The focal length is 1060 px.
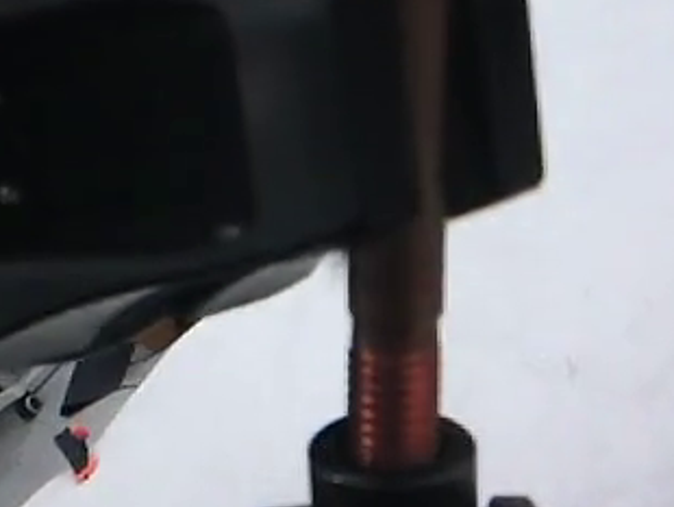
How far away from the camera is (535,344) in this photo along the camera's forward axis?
1.528 ft

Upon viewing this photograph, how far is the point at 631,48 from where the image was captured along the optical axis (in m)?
0.599

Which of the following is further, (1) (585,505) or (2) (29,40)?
(1) (585,505)

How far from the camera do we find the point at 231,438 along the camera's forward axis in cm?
56.0

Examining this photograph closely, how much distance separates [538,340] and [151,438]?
9.84 inches

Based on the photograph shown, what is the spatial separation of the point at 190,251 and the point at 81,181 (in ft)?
0.055

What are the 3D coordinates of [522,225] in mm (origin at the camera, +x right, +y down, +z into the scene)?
(95, -14, 539)

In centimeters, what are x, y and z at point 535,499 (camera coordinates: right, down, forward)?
(7.6, 9.3, 40.2)

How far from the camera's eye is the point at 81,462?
2.091ft

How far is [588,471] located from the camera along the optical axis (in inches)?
15.63

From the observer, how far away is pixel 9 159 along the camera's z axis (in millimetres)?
127

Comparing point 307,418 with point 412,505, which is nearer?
point 412,505

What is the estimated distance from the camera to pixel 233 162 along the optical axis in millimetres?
112

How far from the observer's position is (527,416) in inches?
17.21

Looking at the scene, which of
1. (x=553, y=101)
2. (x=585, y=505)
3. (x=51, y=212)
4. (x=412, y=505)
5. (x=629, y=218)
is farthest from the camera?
(x=553, y=101)

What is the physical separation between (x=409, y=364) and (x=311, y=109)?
27mm

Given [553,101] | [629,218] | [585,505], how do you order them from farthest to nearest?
[553,101], [629,218], [585,505]

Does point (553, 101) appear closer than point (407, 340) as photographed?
No

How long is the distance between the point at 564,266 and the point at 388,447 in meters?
0.404

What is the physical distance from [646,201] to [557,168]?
0.242ft

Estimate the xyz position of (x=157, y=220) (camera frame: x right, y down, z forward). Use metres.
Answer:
(-0.020, -0.004, 0.120)

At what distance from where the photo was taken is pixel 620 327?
1.453 ft

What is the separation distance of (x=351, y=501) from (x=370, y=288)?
0.021m
